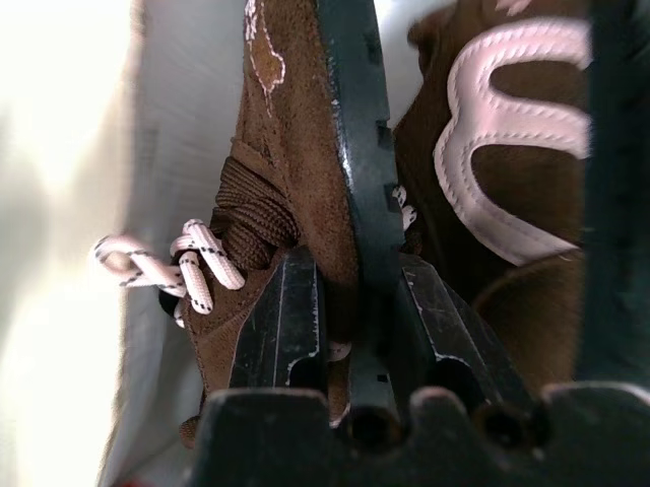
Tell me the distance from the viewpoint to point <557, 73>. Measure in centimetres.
11.9cm
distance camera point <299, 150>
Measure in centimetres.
8.3cm
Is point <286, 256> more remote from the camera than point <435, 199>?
No
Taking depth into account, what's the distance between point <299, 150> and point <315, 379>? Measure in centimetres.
4.5cm
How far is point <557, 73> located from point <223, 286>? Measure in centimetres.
11.6cm
